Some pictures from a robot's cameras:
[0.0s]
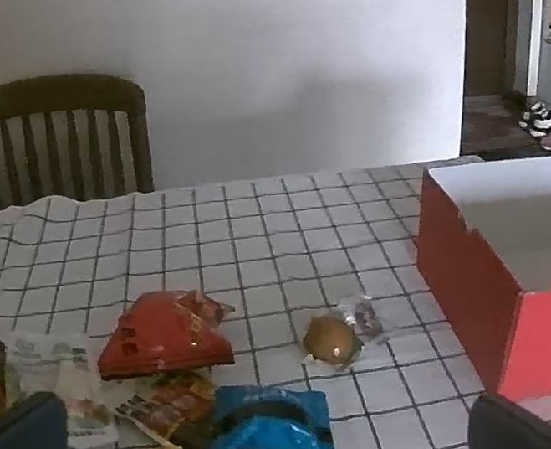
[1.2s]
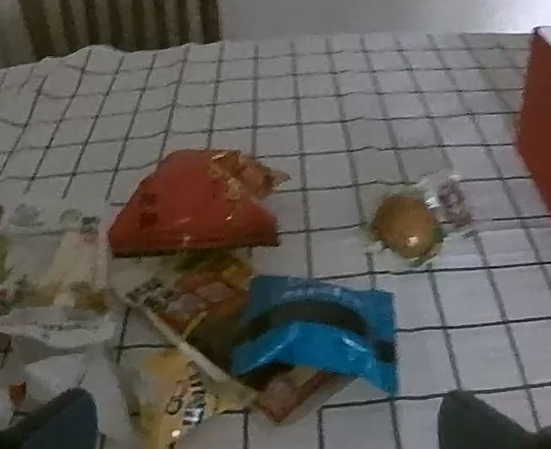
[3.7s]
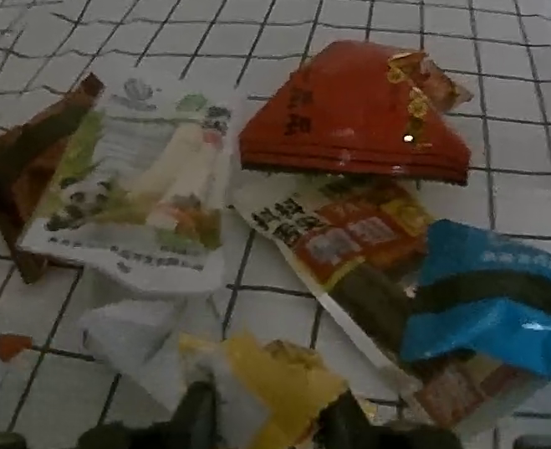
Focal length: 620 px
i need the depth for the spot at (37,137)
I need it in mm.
285 mm.
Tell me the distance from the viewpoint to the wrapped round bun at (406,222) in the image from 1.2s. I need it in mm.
386 mm.
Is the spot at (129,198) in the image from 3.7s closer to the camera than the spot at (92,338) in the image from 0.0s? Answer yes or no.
Yes.
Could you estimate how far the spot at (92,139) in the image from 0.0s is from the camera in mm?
1314 mm.
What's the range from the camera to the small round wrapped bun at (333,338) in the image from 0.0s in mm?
496 mm.
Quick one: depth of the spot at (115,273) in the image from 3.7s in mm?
209 mm.
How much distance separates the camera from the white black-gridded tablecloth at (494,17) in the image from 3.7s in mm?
433 mm.
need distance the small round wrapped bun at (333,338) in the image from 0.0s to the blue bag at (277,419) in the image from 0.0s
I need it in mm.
118 mm.
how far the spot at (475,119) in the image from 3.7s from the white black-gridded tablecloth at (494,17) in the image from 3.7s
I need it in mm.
137 mm.
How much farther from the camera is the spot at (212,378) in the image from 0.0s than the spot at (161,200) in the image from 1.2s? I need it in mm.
120 mm.
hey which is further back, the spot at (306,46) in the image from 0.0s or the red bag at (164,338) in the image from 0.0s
The spot at (306,46) in the image from 0.0s.
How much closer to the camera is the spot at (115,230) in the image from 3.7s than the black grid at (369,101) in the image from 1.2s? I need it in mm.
331 mm.
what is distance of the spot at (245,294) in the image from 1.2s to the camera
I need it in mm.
373 mm.
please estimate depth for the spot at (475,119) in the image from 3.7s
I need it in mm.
348 mm.
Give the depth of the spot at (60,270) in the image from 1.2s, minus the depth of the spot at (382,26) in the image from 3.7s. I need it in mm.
-80 mm.
